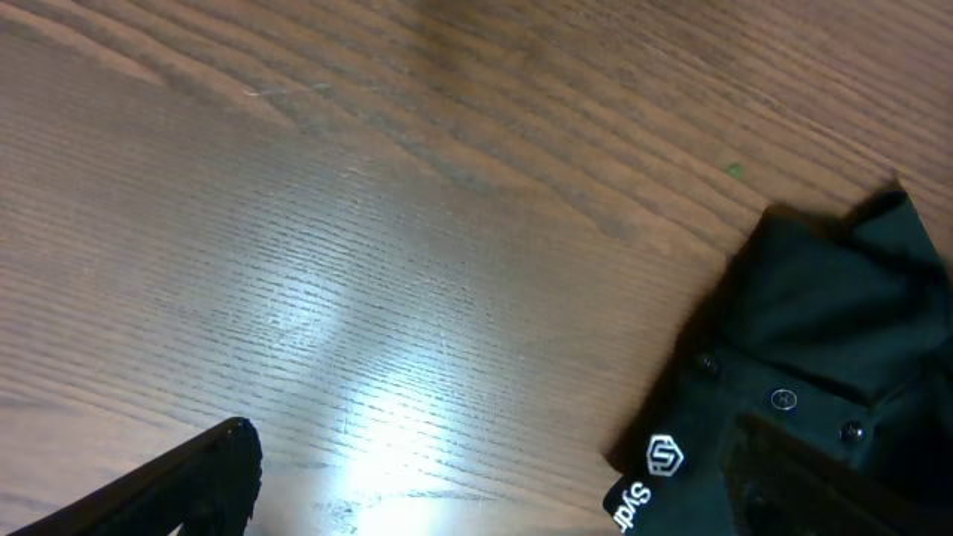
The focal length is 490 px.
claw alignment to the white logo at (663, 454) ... right 10.3 cm, down 14.0 cm
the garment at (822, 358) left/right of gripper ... right
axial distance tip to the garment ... 14.2 cm
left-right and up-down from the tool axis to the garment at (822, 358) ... right 18.6 cm, down 8.6 cm
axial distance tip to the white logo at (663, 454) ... 12.6 cm
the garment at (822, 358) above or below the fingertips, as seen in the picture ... above
